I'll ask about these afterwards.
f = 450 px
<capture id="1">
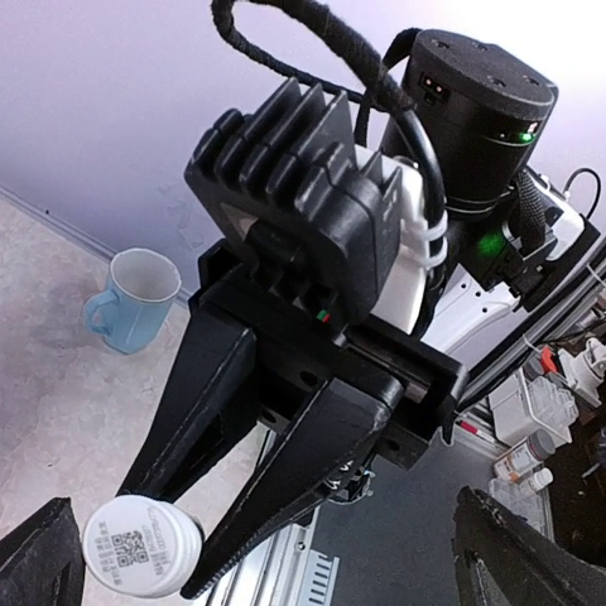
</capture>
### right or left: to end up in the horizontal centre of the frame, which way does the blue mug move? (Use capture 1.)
right

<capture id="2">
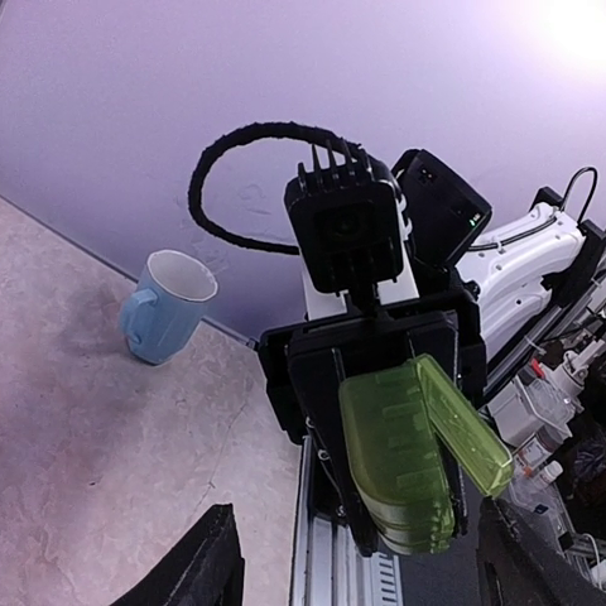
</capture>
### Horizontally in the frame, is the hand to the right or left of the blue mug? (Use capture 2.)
right

